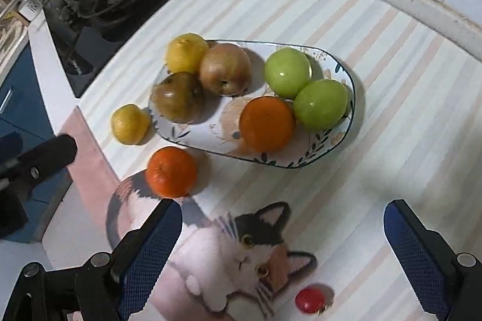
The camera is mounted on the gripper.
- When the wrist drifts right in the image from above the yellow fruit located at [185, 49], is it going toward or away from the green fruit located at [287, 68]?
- toward
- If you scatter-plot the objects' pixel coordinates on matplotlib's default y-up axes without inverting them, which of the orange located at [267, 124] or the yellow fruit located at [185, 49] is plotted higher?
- the orange
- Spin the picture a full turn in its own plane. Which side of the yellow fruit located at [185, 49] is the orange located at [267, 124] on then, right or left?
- right
